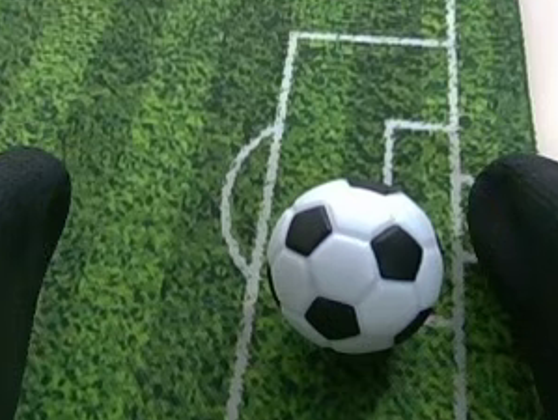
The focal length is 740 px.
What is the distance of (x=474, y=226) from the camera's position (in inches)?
4.29

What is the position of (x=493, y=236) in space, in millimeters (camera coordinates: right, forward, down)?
(28, 100, 3)

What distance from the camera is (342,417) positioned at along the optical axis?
0.327ft

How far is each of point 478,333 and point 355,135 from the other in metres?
0.040

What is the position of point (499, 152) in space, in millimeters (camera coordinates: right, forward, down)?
(37, 125, -10)

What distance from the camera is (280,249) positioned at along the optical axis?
0.096 metres

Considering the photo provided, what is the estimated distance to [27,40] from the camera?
5.70 inches

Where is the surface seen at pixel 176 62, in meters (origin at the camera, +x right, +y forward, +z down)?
(-0.020, 0.140, -0.029)

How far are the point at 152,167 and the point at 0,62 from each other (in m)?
0.043

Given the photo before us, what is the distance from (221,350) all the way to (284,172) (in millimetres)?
33

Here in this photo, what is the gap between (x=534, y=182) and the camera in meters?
0.093

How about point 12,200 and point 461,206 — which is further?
point 461,206

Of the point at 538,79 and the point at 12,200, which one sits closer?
the point at 12,200

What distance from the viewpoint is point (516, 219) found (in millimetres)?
93

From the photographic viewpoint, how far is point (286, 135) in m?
0.129

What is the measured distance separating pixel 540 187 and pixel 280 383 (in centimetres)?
4.3

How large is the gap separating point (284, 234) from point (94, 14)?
0.258ft

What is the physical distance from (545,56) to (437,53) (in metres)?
0.025

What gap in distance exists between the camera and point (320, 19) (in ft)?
0.475

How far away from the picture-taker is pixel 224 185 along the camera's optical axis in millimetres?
123
